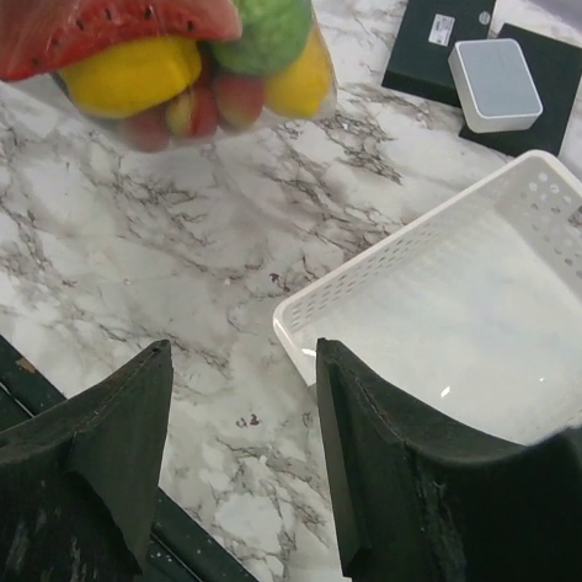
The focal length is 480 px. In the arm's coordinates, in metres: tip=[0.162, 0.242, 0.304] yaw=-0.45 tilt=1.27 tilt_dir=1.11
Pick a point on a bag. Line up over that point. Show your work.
Bag: pixel (169, 70)
Going straight down, the gripper lands at: (261, 443)
Error right in the image ≈ -0.052 m
Error up in the image ≈ 0.205 m
Image right, in the arm's axes = (cos(yaw), sin(yaw)) = (cos(-0.45), sin(-0.45)) = (0.900, -0.435)
Image up, in the arm's axes = (-sin(yaw), cos(yaw)) = (0.435, 0.900)
Move = error right × image right + error up × image up = -0.052 × (0.900, -0.435) + 0.205 × (0.435, 0.900) = (0.042, 0.207) m
Goal = tip + move = (0.162, 0.242) + (0.042, 0.207) = (0.204, 0.449) m
Distance to move = √(0.042² + 0.207²) = 0.211 m
Lined up already (within 0.02 m)? 0.211 ≥ 0.02, so no
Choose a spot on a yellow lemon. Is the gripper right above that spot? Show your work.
Yellow lemon: pixel (139, 74)
Going straight down, the gripper lands at: (261, 443)
Error right in the image ≈ -0.069 m
Error up in the image ≈ 0.199 m
Image right, in the arm's axes = (cos(yaw), sin(yaw)) = (cos(-0.45), sin(-0.45)) = (0.900, -0.435)
Image up, in the arm's axes = (-sin(yaw), cos(yaw)) = (0.435, 0.900)
Move = error right × image right + error up × image up = -0.069 × (0.900, -0.435) + 0.199 × (0.435, 0.900) = (0.024, 0.209) m
Goal = tip + move = (0.162, 0.242) + (0.024, 0.209) = (0.186, 0.451) m
Distance to move = √(0.024² + 0.209²) = 0.210 m
Lined up (within 0.02 m)? 0.210 ≥ 0.02, so no
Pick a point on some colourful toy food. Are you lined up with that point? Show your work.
Colourful toy food: pixel (43, 31)
Going straight down, the gripper lands at: (261, 443)
Error right in the image ≈ -0.116 m
Error up in the image ≈ 0.199 m
Image right, in the arm's axes = (cos(yaw), sin(yaw)) = (cos(-0.45), sin(-0.45)) = (0.900, -0.435)
Image up, in the arm's axes = (-sin(yaw), cos(yaw)) = (0.435, 0.900)
Move = error right × image right + error up × image up = -0.116 × (0.900, -0.435) + 0.199 × (0.435, 0.900) = (-0.018, 0.230) m
Goal = tip + move = (0.162, 0.242) + (-0.018, 0.230) = (0.144, 0.472) m
Distance to move = √((-0.018)² + 0.230²) = 0.231 m
Lined up (within 0.02 m)? 0.231 ≥ 0.02, so no
